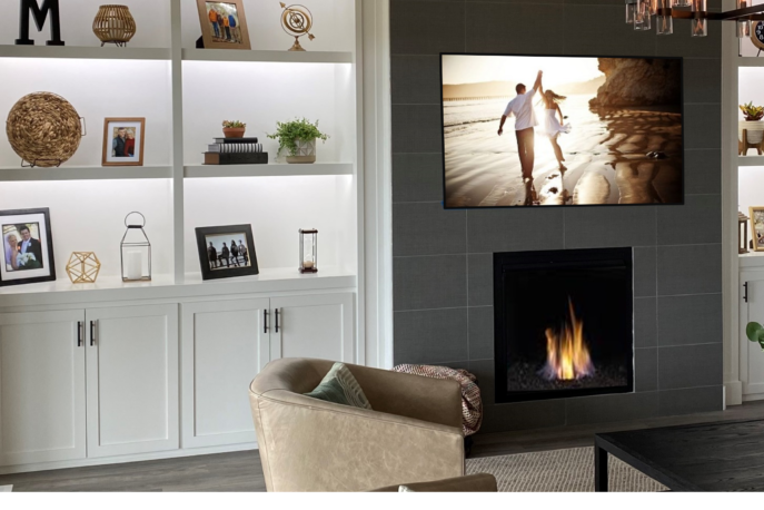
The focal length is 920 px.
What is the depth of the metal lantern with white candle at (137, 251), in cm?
436.3
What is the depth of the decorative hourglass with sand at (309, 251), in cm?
462.9
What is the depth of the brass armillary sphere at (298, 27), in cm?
461.7
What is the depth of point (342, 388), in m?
3.118
